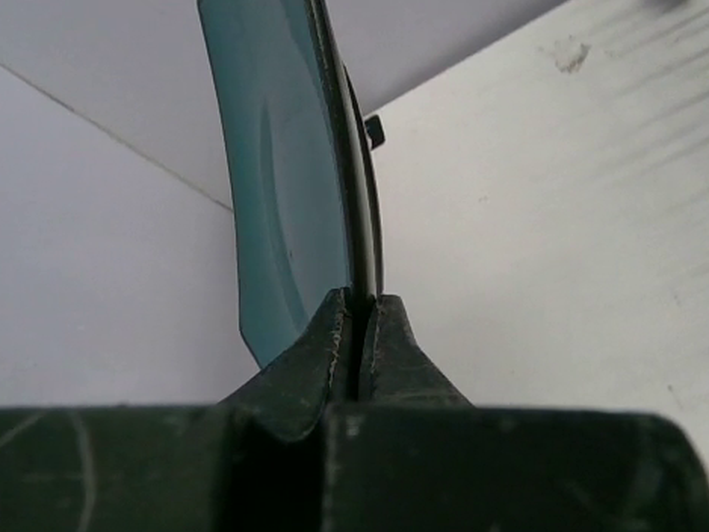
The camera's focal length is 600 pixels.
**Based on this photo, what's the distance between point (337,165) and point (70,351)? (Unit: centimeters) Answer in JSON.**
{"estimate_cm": 25.8}

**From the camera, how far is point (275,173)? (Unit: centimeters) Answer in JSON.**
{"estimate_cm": 19.9}

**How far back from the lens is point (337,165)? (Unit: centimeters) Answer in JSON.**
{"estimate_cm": 15.3}

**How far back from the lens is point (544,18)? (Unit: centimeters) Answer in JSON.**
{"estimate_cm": 43.3}

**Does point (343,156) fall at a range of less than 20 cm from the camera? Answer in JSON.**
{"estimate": true}

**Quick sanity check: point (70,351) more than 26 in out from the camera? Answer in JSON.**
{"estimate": false}

